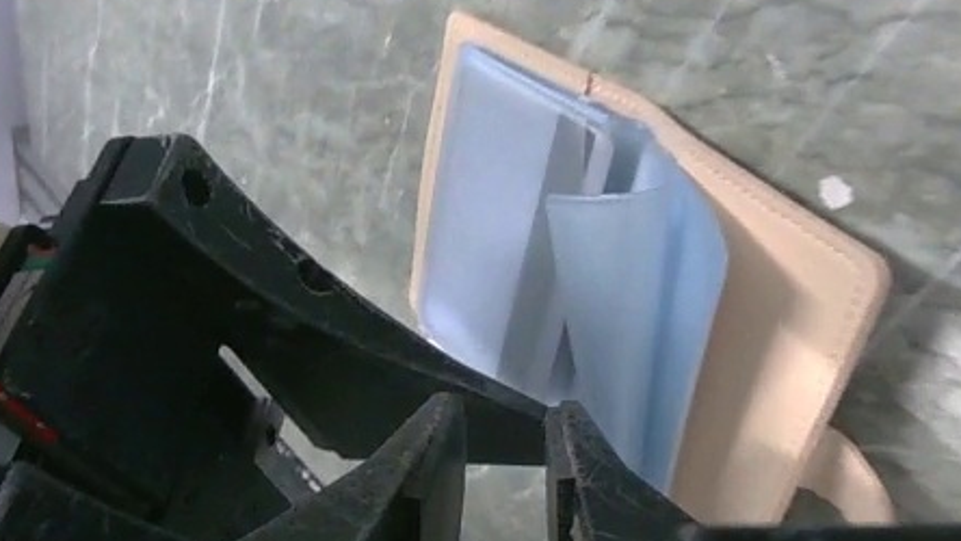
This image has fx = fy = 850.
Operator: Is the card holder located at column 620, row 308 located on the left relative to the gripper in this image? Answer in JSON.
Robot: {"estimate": false}
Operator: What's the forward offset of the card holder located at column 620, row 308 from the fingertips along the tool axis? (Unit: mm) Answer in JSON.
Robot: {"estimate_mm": 43}
